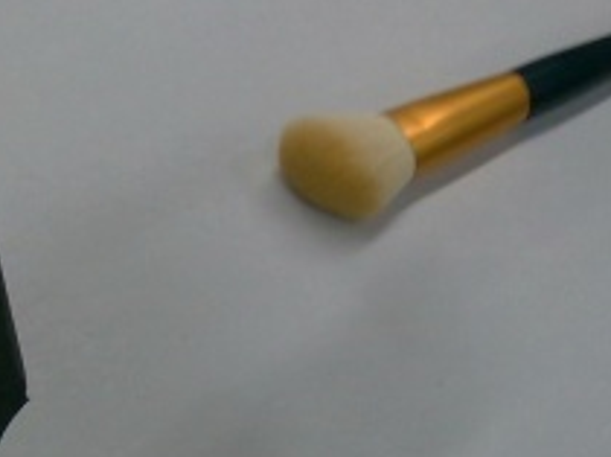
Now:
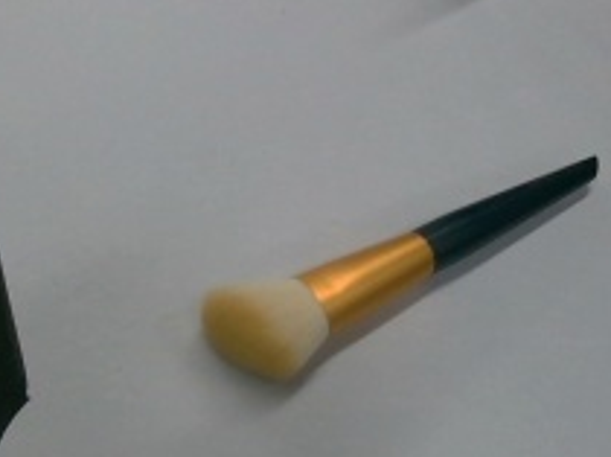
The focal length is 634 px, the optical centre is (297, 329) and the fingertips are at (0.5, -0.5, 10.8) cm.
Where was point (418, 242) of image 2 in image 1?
[515, 82]
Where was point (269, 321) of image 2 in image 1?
[354, 150]
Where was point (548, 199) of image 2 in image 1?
out of view
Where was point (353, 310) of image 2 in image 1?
[441, 150]
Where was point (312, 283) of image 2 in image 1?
[401, 120]
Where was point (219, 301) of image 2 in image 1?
[302, 128]
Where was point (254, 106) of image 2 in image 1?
out of view
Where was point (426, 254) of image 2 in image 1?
[521, 96]
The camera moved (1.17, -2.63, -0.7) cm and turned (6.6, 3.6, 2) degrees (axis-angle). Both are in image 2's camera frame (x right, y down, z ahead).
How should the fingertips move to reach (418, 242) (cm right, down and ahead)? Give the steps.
In image 1: (515, 82)
Lens distortion: small
With the camera's turn undone = (515, 82) rotated by (-6.6, -3.6, -2) degrees = (457, 160)
Shift in y = 160 - 242 = -82 px
Pixels from centre = 160 - 329 = -169 px
Depth = (focal length · move down - pixels from centre · move ahead) / shift = (634 · (-2.63) - (-169) · (-0.7)) / (-82) = (-1667.42 - 118.3) / (-82) = -1785.72 / (-82) = 21.8 cm
Right of the camera = (x - centre x) · depth / focal length = (418 - 297) · 21.8 / 634 = 4.2 cm
Down from the camera = (y - centre y) · depth / focal length = (242 - 329) · 21.8 / 634 = -3.0 cm
From the fingertips = (right, down, depth) - fingertips = (4.2, -3.0, 21.8) - (0.5, -0.5, 10.8) = (3.7, -2.5, 11.0) cm
Between the fingers? no
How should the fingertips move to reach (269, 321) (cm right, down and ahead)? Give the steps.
In image 1: (354, 150)
Lens distortion: small
With the camera's turn undone = (354, 150) rotated by (-6.6, -3.6, -2) degrees = (308, 226)
Shift in y = 226 - 321 = -95 px
Pixels from centre = 226 - 329 = -103 px
Depth = (focal length · move down - pixels from centre · move ahead) / shift = (634 · (-2.63) - (-103) · (-0.7)) / (-95) = (-1667.42 - 72.1) / (-95) = -1739.52 / (-95) = 18.3 cm
Right of the camera = (x - centre x) · depth / focal length = (269 - 297) · 18.3 / 634 = -0.8 cm
Down from the camera = (y - centre y) · depth / focal length = (321 - 329) · 18.3 / 634 = -0.2 cm
From the fingertips = (right, down, depth) - fingertips = (-0.8, -0.2, 18.3) - (0.5, -0.5, 10.8) = (-1.3, 0.3, 7.5) cm
Between the fingers? no
